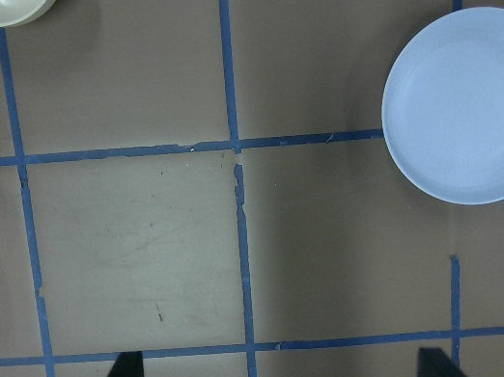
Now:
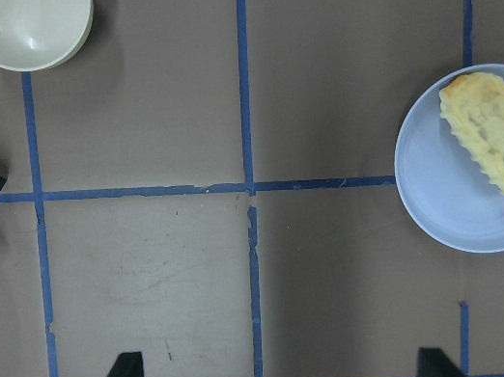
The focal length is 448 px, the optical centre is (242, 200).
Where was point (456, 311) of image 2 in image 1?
[447, 265]
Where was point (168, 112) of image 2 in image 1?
[149, 68]
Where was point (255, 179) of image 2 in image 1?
[240, 136]
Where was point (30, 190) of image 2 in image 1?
[12, 153]
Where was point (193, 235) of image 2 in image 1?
[179, 195]
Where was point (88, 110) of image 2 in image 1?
[66, 69]
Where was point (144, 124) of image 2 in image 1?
[124, 82]
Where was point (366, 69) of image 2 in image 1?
[352, 18]
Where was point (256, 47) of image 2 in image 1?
out of view
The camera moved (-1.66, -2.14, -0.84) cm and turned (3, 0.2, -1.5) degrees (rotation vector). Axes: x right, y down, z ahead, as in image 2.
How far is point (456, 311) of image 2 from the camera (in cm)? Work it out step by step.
Same point in image 1: (447, 265)
Lens distortion: small
Corrected for the turn = (447, 265) rotated by (-3, -0.2, 1.5) degrees = (445, 294)
Parallax in y = 294 - 311 = -17 px
Pixels from centre = 294 - 200 = 94 px
Depth = (focal length · move down - pixels from centre · move ahead) / parallax = (448 · (-2.14) - 94 · (-0.84)) / (-17) = (-958.72 - (-78.96)) / (-17) = -879.76 / (-17) = 51.8 cm
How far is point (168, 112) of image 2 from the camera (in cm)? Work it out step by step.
Same point in image 1: (149, 68)
Lens distortion: small
Corrected for the turn = (149, 68) rotated by (-3, -0.2, 1.5) degrees = (152, 91)
Parallax in y = 91 - 112 = -21 px
Pixels from centre = 91 - 200 = -109 px
Depth = (focal length · move down - pixels from centre · move ahead) / parallax = (448 · (-2.14) - (-109) · (-0.84)) / (-21) = (-958.72 - 91.56) / (-21) = -1050.28 / (-21) = 50.0 cm
